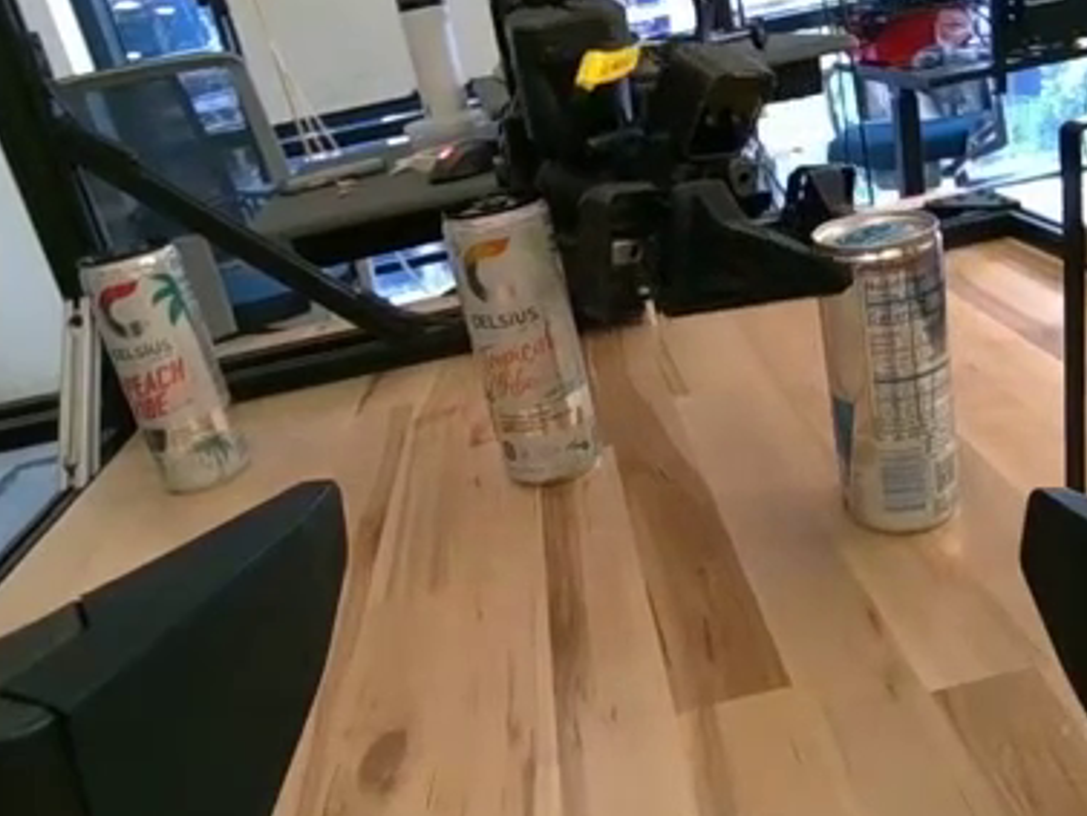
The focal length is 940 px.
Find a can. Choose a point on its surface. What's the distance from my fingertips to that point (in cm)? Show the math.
Where the fingertips would meet: pixel (711, 519), depth ≈ 10.9 cm
Can: pixel (886, 376), depth ≈ 39.6 cm
Ahead = object depth - fingertip depth = 39.6 - 10.9 = 28.7 cm
Right of the fingertips ≈ 10.2 cm
Down from the fingertips ≈ -1.2 cm
Total distance = √(ahead² + right² + down²) = √(28.7² + 10.2² + (-1.2)²) = 30.5 cm
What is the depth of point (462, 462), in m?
0.575
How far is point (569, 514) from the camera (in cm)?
49.0
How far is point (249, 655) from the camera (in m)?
0.082
